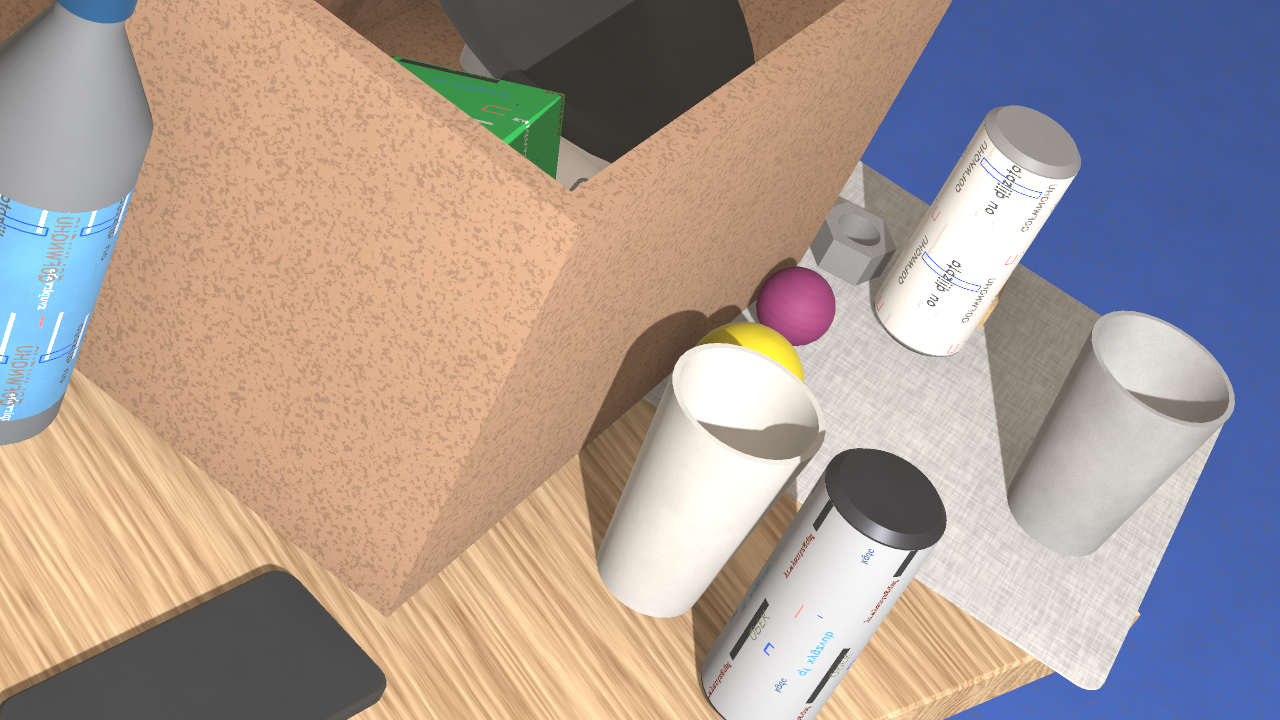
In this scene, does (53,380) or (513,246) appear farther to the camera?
(53,380)

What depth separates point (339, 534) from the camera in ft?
3.251

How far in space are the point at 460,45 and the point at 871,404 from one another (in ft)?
0.969

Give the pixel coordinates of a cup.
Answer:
(705, 479)

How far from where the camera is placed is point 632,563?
3.422 ft

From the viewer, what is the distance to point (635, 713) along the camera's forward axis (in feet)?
3.331

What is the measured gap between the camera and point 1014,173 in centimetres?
119.0

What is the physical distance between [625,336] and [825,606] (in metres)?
0.150

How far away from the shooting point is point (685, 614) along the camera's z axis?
3.506 feet

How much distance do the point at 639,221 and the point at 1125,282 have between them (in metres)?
1.799

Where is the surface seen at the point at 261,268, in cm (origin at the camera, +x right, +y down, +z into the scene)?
(-14.7, -3.6, 95.0)

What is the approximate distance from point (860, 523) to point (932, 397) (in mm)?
309

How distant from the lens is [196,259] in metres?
0.966

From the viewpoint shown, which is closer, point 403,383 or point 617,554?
point 403,383

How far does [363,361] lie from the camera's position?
0.943 m

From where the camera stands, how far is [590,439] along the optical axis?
111.8 centimetres

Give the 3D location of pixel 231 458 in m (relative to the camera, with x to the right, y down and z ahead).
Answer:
(-0.168, 0.040, 1.004)

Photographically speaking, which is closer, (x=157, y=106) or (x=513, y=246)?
(x=513, y=246)

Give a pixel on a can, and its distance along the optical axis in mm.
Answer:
(977, 230), 1214 mm
